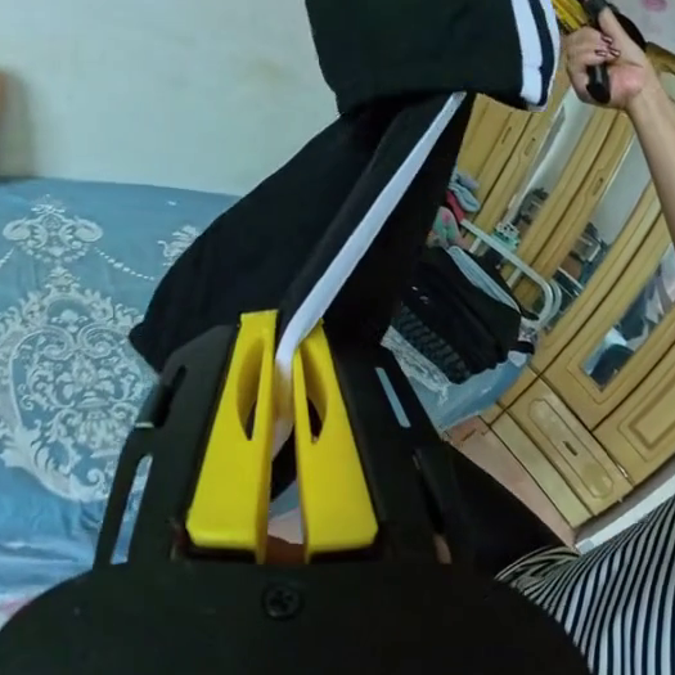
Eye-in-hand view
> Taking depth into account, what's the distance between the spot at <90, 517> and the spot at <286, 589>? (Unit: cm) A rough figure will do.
About 40 centimetres.
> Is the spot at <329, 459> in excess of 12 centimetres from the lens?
No.
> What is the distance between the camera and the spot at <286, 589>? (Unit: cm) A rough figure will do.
It's roughly 5 centimetres from the lens.
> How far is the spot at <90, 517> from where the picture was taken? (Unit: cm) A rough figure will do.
The spot at <90, 517> sits about 31 centimetres away.
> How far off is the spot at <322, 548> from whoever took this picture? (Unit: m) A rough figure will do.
Its depth is about 0.06 metres.
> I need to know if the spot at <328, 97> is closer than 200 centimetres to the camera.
Yes.
